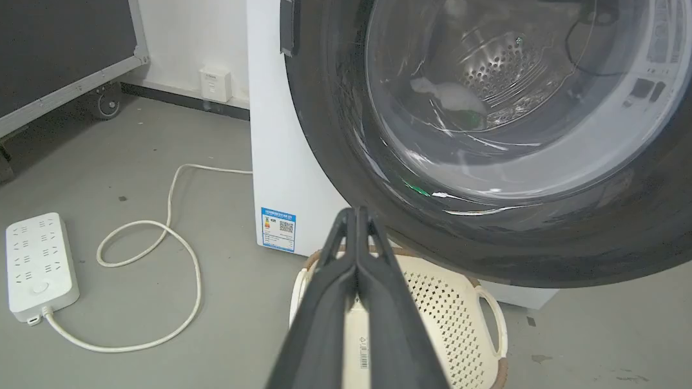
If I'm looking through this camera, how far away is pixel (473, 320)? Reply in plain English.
Pixel (473, 320) is at a depth of 50 cm.

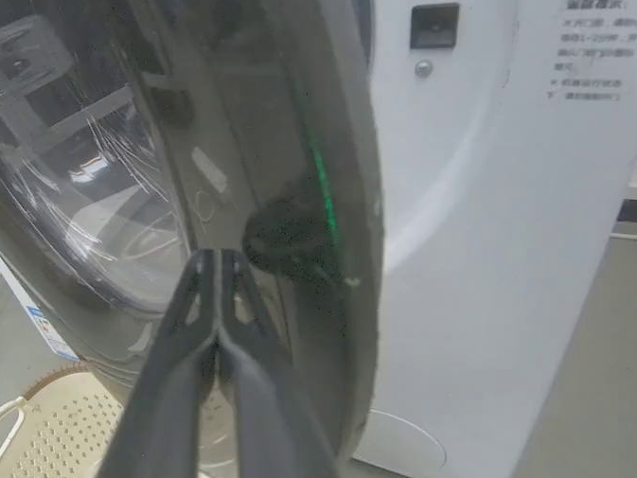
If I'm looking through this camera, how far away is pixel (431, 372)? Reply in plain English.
Pixel (431, 372) is at a depth of 40 cm.

